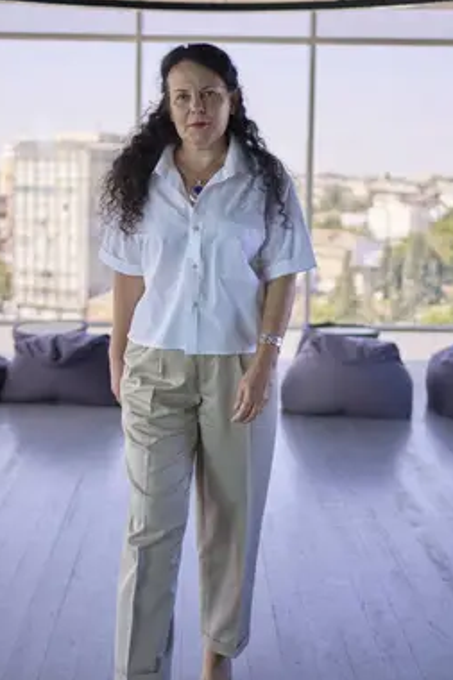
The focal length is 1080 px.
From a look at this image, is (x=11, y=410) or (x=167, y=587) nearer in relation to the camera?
(x=167, y=587)

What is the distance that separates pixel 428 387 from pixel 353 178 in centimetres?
521

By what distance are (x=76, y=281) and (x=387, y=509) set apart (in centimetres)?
784

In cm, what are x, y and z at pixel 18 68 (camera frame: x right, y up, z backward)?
(-217, 284, -1118)

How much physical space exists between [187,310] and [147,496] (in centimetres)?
44

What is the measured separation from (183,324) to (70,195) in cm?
974

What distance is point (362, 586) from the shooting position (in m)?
3.82

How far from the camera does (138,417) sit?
253cm

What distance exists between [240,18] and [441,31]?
81.8 inches

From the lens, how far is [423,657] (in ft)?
10.6

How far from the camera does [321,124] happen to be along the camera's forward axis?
37.5 ft

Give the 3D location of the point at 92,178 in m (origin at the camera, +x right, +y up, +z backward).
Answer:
(-1.50, 1.81, -12.03)

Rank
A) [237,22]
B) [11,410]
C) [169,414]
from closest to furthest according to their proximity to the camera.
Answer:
[169,414] < [11,410] < [237,22]

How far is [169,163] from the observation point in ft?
8.51

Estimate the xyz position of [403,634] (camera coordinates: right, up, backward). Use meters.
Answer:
(0.54, -0.91, -3.39)

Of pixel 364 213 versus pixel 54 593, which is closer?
pixel 54 593

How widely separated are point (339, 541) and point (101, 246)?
206 centimetres

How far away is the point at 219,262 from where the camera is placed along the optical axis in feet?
8.25

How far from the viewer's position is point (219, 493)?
2.63 m

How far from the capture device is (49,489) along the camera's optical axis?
4962 mm

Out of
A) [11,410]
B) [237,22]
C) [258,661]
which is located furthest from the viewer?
[237,22]

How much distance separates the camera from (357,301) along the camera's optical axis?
12.1 meters

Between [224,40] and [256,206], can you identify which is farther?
[224,40]
